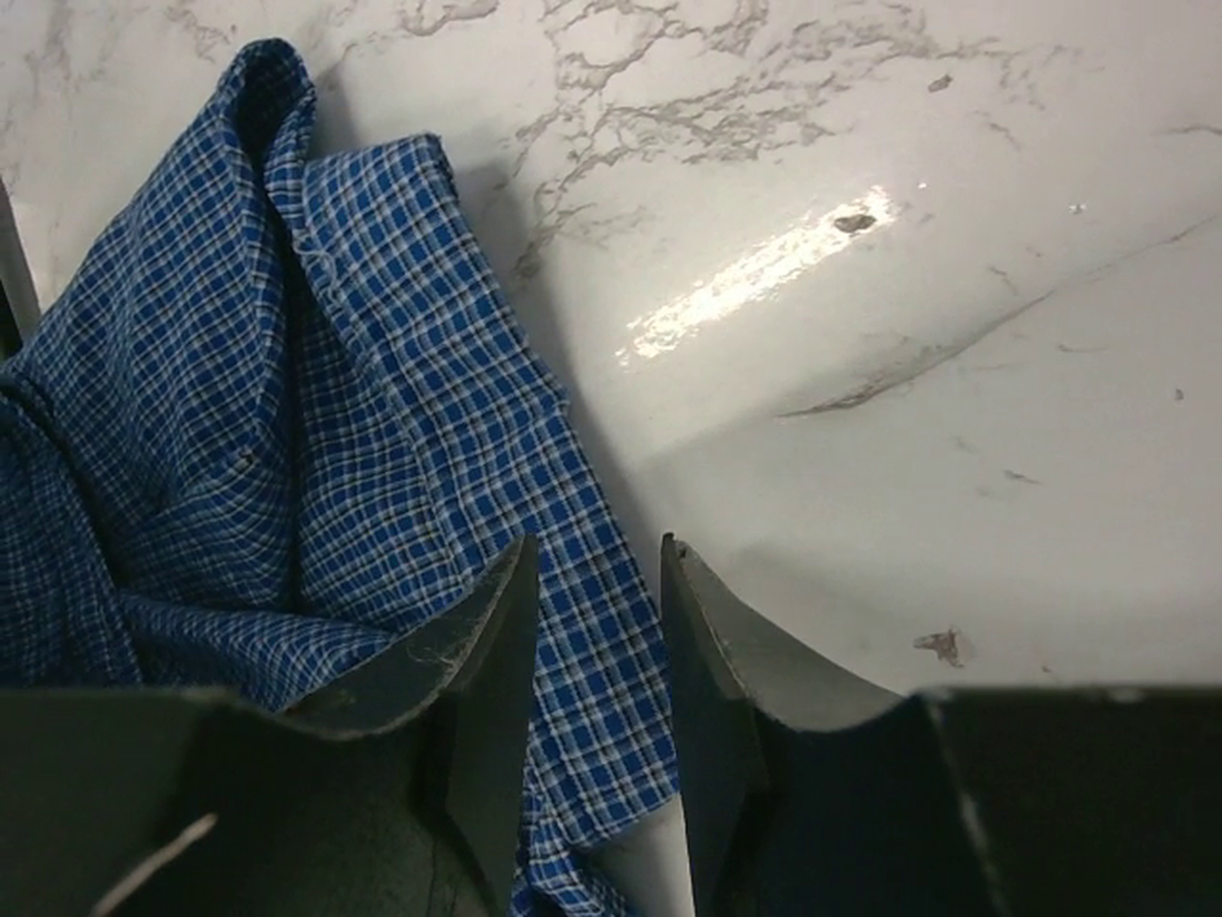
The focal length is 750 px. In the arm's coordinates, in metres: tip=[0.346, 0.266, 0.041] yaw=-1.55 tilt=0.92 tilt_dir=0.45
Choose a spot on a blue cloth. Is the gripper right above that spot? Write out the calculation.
Blue cloth: at (285, 383)
Spot straight below the gripper: (638, 550)
Error right in the image ≈ -0.104 m
Error up in the image ≈ 0.040 m
Image right, in the arm's axes = (cos(yaw), sin(yaw)) = (cos(-1.55), sin(-1.55)) = (0.021, -1.000)
Image up, in the arm's axes = (-sin(yaw), cos(yaw)) = (1.000, 0.021)
Move = error right × image right + error up × image up = -0.104 × (0.021, -1.000) + 0.040 × (1.000, 0.021) = (0.038, 0.105) m
Target = tip + move = (0.346, 0.266) + (0.038, 0.105) = (0.384, 0.371) m
Length of the move = √(0.038² + 0.105²) = 0.112 m
Lined up (within 0.02 m)? 0.112 ≥ 0.02, so no
